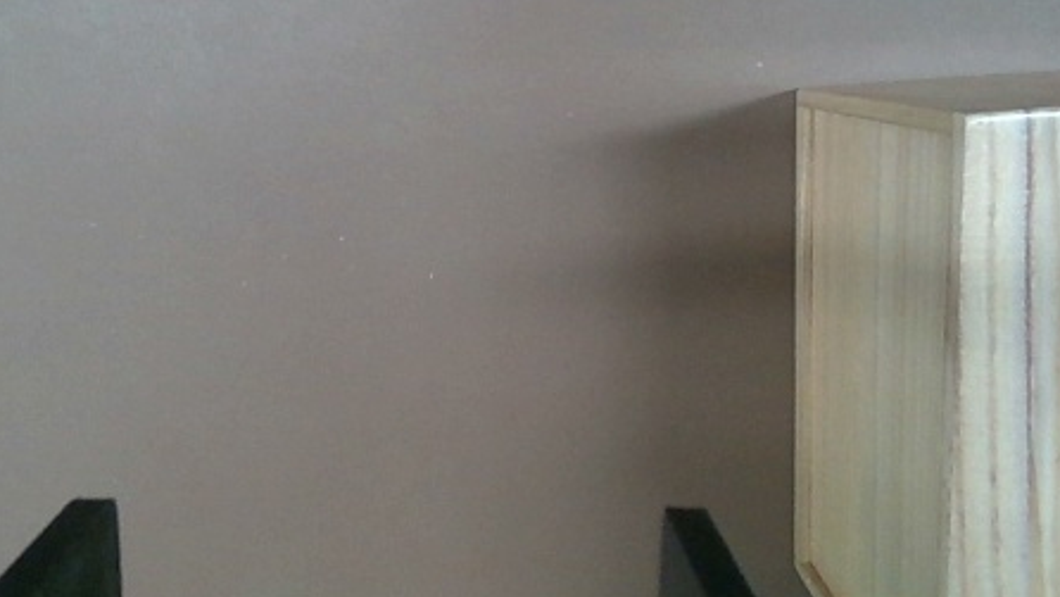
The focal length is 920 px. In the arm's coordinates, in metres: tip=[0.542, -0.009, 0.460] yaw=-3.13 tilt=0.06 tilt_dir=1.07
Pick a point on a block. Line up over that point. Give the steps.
Block: at (999, 227)
Going straight down, the gripper lands at: (454, 209)
Gap right in the image ≈ 0.248 m
Gap up in the image ≈ 0.017 m
Image right, in the arm's axes = (cos(yaw), sin(yaw)) = (cos(-3.13), sin(-3.13)) = (-1.000, -0.012)
Image up, in the arm's axes = (-sin(yaw), cos(yaw)) = (0.012, -1.000)
Move = gap right × image right + gap up × image up = 0.248 × (-1.000, -0.012) + 0.017 × (0.012, -1.000) = (-0.248, -0.020) m
Target = tip + move = (0.542, -0.009) + (-0.248, -0.020) = (0.294, -0.029) m
Distance to move = √((-0.248)² + (-0.020)²) = 0.249 m
Lined up before the move (within 0.02 m)? 0.249 ≥ 0.02, so no
